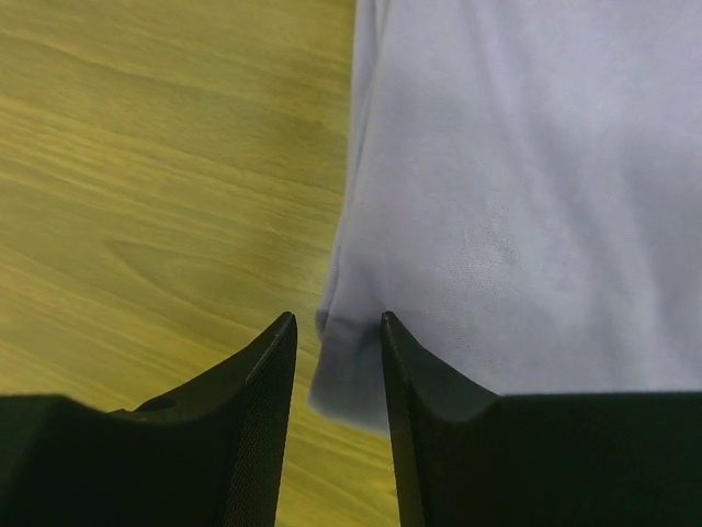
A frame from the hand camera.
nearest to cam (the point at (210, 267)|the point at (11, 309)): the point at (210, 267)
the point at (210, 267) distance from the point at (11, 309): 13.3 cm
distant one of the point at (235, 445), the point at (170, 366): the point at (170, 366)
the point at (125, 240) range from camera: 20.4 cm
